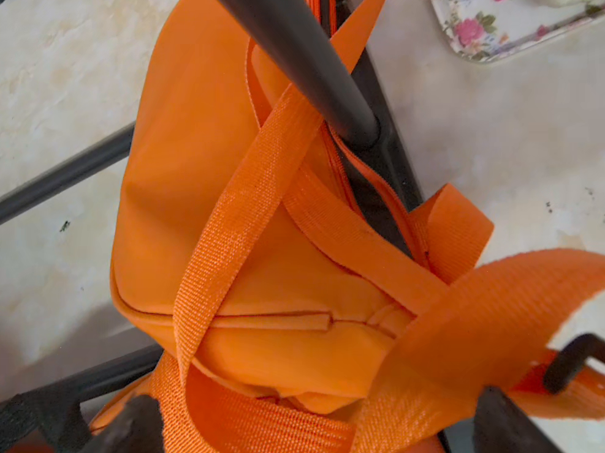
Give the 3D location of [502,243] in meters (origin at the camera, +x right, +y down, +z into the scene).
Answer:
(0.121, 0.009, 0.245)

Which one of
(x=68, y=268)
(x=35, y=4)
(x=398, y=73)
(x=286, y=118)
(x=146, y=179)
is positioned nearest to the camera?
(x=286, y=118)

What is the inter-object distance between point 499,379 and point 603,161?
19.1 centimetres

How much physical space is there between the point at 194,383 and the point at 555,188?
22.0cm

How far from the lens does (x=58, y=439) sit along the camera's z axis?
0.761 feet

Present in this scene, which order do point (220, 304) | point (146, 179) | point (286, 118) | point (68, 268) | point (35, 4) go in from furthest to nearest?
point (35, 4), point (68, 268), point (146, 179), point (286, 118), point (220, 304)

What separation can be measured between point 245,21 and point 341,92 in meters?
0.066

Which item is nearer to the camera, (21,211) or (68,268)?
(68,268)

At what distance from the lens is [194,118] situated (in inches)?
9.83

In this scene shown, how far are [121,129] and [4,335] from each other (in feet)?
0.674

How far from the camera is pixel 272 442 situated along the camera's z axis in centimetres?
17.9

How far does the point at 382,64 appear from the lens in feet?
0.943

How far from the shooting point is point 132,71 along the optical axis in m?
0.385

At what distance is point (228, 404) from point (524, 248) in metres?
0.181

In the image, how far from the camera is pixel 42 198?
0.401m

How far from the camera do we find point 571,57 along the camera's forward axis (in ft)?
0.787

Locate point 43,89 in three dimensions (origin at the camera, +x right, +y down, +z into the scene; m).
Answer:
(-0.270, -0.135, 0.429)

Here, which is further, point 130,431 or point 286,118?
point 286,118

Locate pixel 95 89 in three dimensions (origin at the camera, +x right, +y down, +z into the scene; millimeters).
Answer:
(-202, -128, 401)

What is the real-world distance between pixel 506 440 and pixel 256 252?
128 millimetres

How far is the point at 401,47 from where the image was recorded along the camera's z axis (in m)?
0.282

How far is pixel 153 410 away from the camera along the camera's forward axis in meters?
0.098

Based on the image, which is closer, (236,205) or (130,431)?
(130,431)
